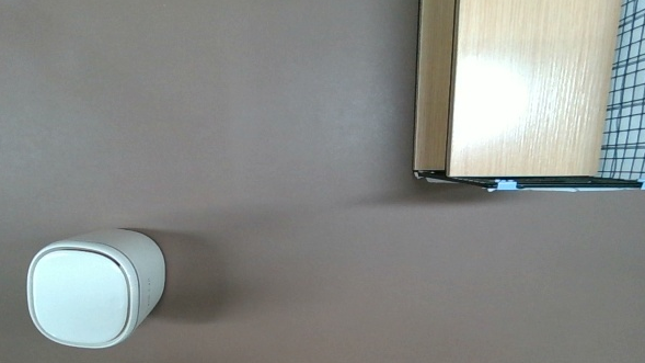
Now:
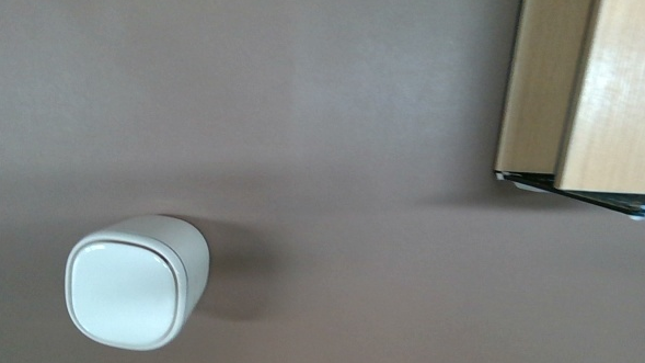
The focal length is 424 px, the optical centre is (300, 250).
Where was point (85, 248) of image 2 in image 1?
[44, 256]
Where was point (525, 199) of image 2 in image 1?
[443, 194]
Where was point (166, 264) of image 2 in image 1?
[119, 267]
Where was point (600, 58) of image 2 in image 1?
[464, 69]
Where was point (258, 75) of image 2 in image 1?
[199, 99]
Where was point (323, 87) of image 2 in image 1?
[256, 106]
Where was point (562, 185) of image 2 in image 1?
[450, 173]
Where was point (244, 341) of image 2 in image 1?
[203, 343]
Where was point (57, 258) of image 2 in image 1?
[25, 275]
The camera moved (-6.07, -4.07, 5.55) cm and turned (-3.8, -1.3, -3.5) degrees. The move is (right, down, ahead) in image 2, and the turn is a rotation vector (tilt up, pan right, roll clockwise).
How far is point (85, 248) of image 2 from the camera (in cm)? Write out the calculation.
Same point in image 1: (44, 256)
Lens distortion: small
With the camera's turn undone = (44, 256) rotated by (3.8, 1.3, 3.5) degrees = (57, 213)
Disparity in y = 213 − 248 = -35 px
Pixels from centre = 213 − 250 = -37 px
Depth = (focal length × move down − pixels from centre × move ahead) / disparity = (424 × (-4.07) − (-37) × 5.55) / (-35) = (-1725.68 − (-205.35)) / (-35) = -1520.33 / (-35) = 43.4 cm
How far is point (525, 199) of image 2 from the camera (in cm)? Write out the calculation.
Same point in image 1: (443, 194)
Lens distortion: small
With the camera's turn undone = (443, 194) rotated by (3.8, 1.3, 3.5) degrees = (459, 174)
Disparity in x = 459 − 525 = -66 px
Pixels from centre = 459 − 300 = 159 px
Depth = (focal length × move right − pixels from centre × move ahead) / disparity = (424 × (-6.07) − 159 × 5.55) / (-66) = (-2573.68 − 882.45) / (-66) = -3456.13 / (-66) = 52.4 cm
